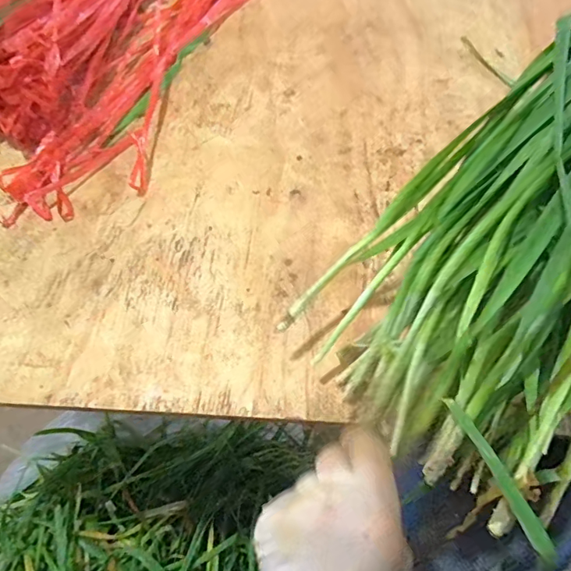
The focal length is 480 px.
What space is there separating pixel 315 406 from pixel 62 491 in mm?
387

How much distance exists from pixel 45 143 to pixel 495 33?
0.400 meters

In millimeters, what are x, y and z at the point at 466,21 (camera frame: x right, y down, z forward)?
(166, -239, 464)

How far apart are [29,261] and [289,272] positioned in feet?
0.611

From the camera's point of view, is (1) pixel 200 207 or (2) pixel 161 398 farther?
(1) pixel 200 207

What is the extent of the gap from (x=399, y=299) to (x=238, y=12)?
0.360 m

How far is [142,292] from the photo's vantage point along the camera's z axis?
0.337 metres

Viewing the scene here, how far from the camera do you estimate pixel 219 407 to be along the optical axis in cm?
29.5

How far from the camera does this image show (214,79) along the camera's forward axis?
440mm

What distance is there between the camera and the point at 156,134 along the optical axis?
41.1cm

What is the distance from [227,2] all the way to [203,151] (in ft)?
0.604

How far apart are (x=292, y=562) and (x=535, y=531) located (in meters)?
0.105

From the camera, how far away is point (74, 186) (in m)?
0.387

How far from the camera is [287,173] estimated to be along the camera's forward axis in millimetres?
386

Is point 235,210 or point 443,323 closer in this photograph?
point 443,323

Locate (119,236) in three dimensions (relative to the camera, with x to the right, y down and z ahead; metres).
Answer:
(-0.121, -0.033, 0.362)

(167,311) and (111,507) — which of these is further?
(111,507)

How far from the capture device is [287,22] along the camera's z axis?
473mm

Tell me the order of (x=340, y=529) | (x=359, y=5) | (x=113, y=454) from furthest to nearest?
(x=113, y=454) > (x=359, y=5) > (x=340, y=529)

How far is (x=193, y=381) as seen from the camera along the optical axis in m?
0.304

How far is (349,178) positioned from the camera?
0.382m

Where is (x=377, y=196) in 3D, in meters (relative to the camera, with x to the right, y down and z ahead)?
(0.070, -0.065, 0.372)

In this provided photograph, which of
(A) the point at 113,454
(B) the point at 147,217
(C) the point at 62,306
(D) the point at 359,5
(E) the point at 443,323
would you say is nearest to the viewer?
(E) the point at 443,323
